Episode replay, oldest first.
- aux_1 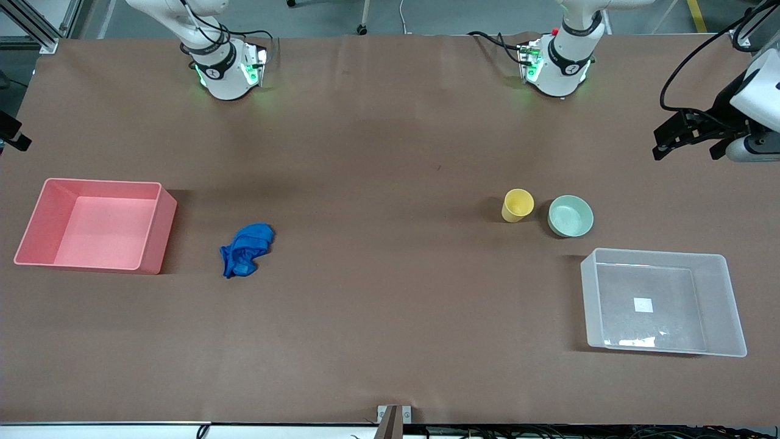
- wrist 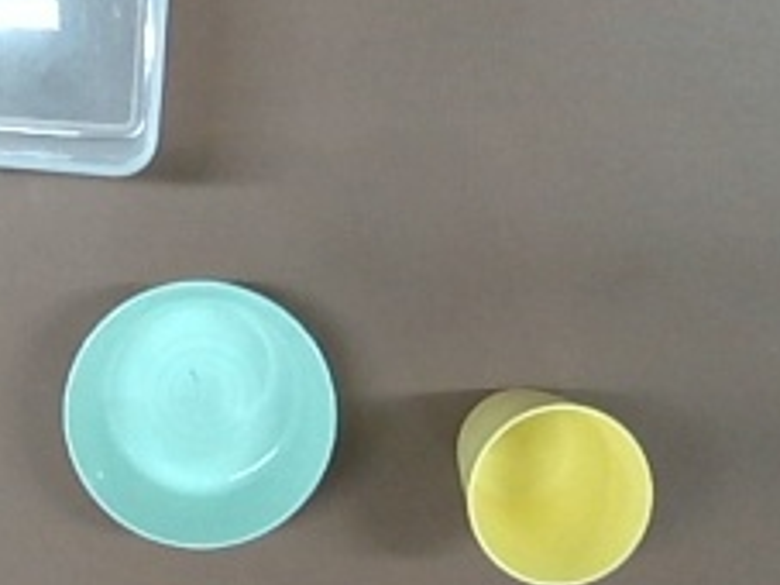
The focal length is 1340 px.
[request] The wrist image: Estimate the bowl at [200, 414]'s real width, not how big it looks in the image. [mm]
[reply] 126 mm
